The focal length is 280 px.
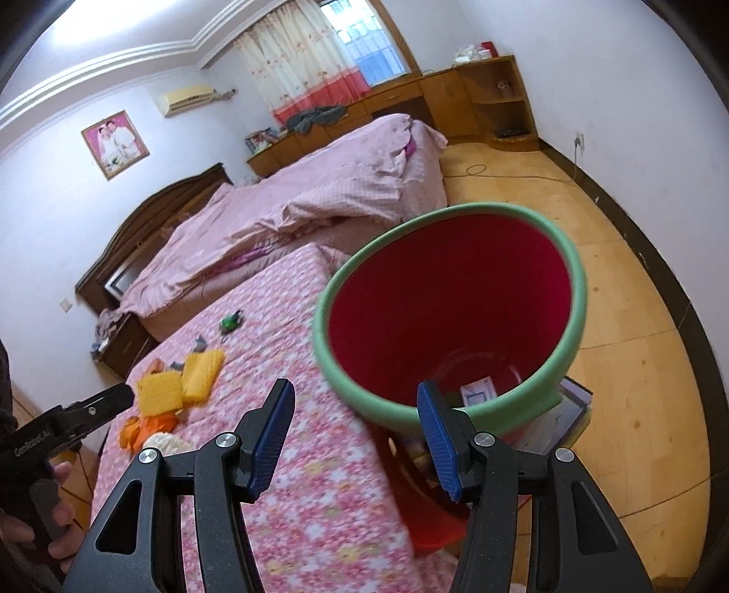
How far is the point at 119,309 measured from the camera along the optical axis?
146.3cm

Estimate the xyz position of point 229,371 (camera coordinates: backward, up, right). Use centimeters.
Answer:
(-31.4, -7.2, -15.7)

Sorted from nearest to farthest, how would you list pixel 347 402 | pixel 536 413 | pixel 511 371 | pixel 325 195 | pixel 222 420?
pixel 536 413
pixel 347 402
pixel 222 420
pixel 511 371
pixel 325 195

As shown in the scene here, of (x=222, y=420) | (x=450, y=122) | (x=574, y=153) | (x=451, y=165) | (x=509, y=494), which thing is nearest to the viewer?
(x=509, y=494)

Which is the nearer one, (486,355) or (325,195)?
(486,355)

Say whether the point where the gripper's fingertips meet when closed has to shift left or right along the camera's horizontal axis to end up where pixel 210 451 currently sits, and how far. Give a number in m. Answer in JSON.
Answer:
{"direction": "left", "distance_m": 0.044}

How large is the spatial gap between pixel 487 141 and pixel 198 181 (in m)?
2.825

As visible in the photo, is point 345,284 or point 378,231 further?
point 378,231

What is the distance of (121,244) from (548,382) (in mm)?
2579

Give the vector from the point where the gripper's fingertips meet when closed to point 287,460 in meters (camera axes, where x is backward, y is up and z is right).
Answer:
(-0.064, -0.079, -0.056)

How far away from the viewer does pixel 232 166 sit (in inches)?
112.37

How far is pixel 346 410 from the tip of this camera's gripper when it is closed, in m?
0.087

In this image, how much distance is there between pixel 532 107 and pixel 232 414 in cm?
240.0

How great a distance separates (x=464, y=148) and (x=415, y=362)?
259.6 cm

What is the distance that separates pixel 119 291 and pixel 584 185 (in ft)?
10.243

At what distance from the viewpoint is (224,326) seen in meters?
0.383

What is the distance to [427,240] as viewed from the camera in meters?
0.321

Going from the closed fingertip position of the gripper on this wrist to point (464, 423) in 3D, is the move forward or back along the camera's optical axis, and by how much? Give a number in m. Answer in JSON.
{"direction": "back", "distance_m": 0.045}

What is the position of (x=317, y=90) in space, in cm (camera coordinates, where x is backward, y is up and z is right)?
(-250.2, 257.8, -47.5)

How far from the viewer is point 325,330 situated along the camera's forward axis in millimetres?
250

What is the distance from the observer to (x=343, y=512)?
5.74 inches

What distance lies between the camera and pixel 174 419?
28.8 cm

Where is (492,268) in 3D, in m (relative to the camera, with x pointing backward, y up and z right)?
(-0.311, 0.053, 0.163)

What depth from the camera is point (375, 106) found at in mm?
2339

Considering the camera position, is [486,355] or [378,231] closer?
[486,355]

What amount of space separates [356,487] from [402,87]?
10.170 feet

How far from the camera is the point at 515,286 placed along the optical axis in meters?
0.303
